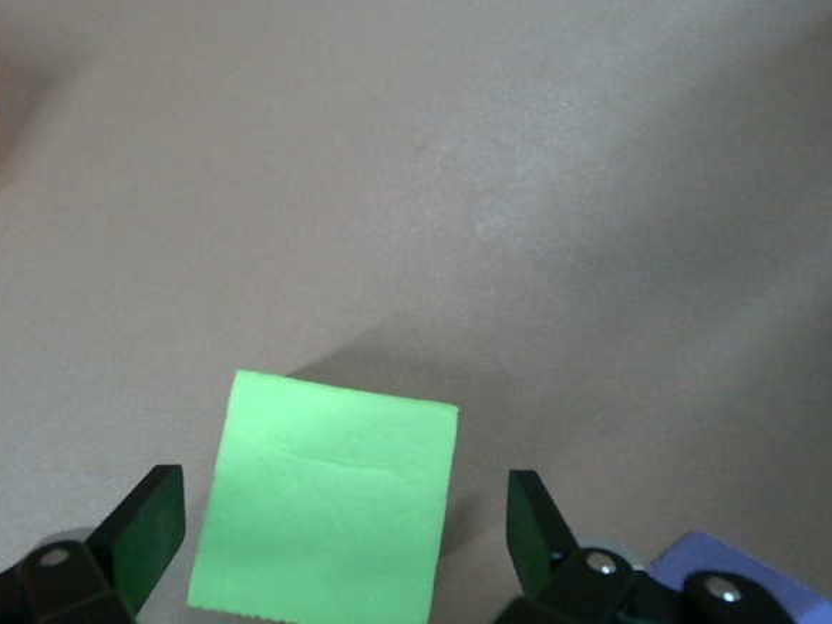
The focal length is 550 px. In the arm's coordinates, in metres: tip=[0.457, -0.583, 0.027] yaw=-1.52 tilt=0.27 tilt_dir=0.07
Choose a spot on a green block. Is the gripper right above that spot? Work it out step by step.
Green block: at (326, 503)
Spot straight below the gripper: (346, 497)
Gap right in the picture ≈ -0.003 m
Gap up in the picture ≈ 0.003 m
Picture right, in the arm's axes = (cos(yaw), sin(yaw)) = (cos(-1.52), sin(-1.52)) = (0.051, -0.999)
Picture up, in the arm's axes = (-sin(yaw), cos(yaw)) = (0.999, 0.051)
Move = gap right × picture right + gap up × picture up = -0.003 × (0.051, -0.999) + 0.003 × (0.999, 0.051) = (0.003, 0.003) m
Target = tip + move = (0.457, -0.583) + (0.003, 0.003) = (0.460, -0.580) m
Distance to move = √(0.003² + 0.003²) = 0.004 m
Lined up (within 0.02 m)? 0.004 < 0.02, so yes
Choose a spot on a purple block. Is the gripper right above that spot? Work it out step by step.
Purple block: at (699, 553)
Spot straight below the gripper: (346, 497)
Gap right in the picture ≈ 0.115 m
Gap up in the picture ≈ -0.024 m
Picture right, in the arm's axes = (cos(yaw), sin(yaw)) = (cos(-1.52), sin(-1.52)) = (0.051, -0.999)
Picture up, in the arm's axes = (-sin(yaw), cos(yaw)) = (0.999, 0.051)
Move = gap right × picture right + gap up × picture up = 0.115 × (0.051, -0.999) + (-0.024) × (0.999, 0.051) = (-0.018, -0.116) m
Target = tip + move = (0.457, -0.583) + (-0.018, -0.116) = (0.439, -0.699) m
Distance to move = √((-0.018)² + (-0.116)²) = 0.117 m
Lined up (within 0.02 m)? 0.117 ≥ 0.02, so no
